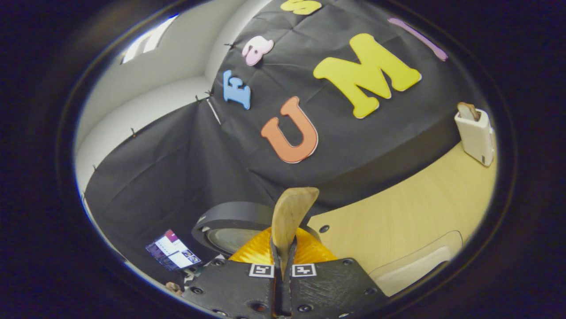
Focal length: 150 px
Of the surface at (326, 229) and the spoon located at (292, 212), the one in front from the camera's view is the spoon located at (292, 212).
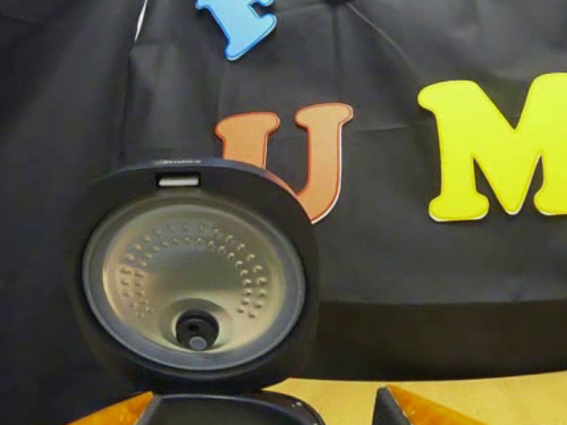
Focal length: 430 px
Of the surface at (489, 390) and the surface at (217, 248), the one in front from the camera's view is the surface at (217, 248).
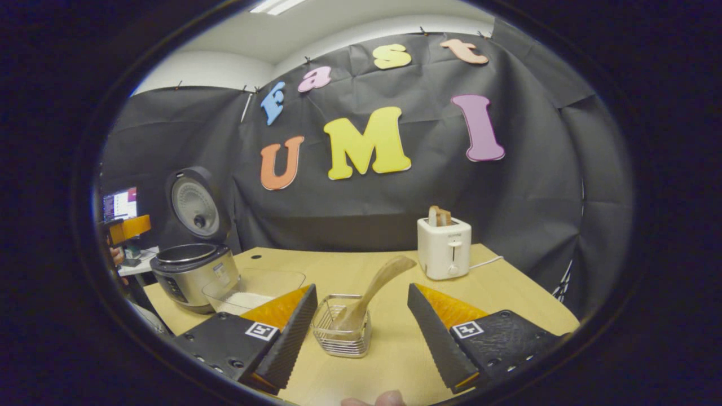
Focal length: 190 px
Of the toaster located at (444, 247) and the table located at (395, 349), the one in front from the camera's view is the table.
